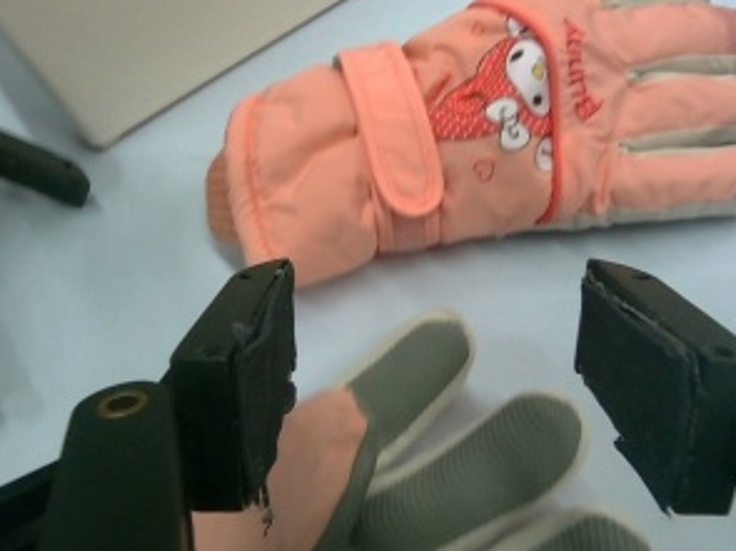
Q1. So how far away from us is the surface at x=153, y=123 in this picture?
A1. roughly 26.4 centimetres

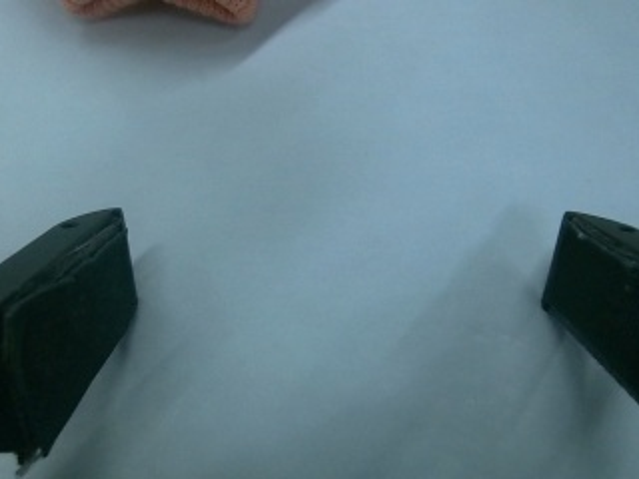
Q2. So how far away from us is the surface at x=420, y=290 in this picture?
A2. roughly 10.0 centimetres

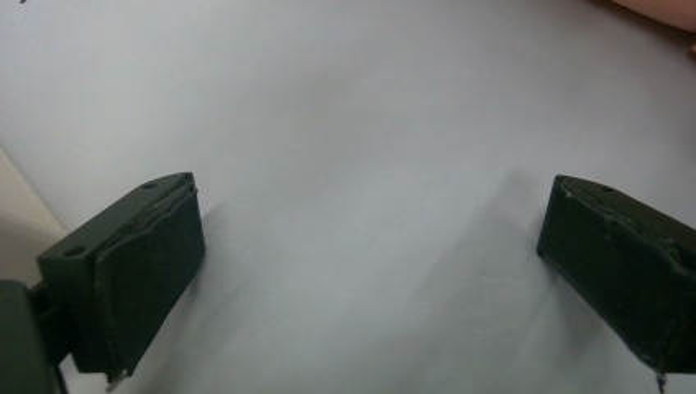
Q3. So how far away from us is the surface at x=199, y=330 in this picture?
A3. roughly 8.8 centimetres

